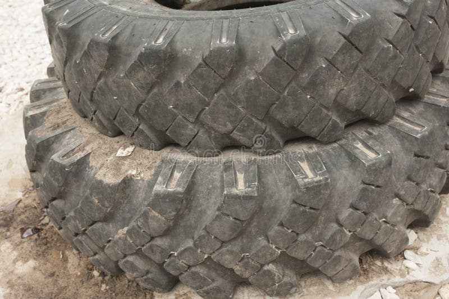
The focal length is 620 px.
Input: So how far away from us is the tread block near column 310, row 178 in this picture in m?
Output: 1.35 metres
Input: The tread block near column 310, row 178 from pixel column 170, row 162, distance in m?
Output: 0.31 metres
Input: Estimate the distance that separates pixel column 236, row 21 and pixel column 156, row 20. Measure in m.
Output: 0.18 metres
Input: depth of pixel column 236, row 21
Measure in m.
Output: 1.30 metres
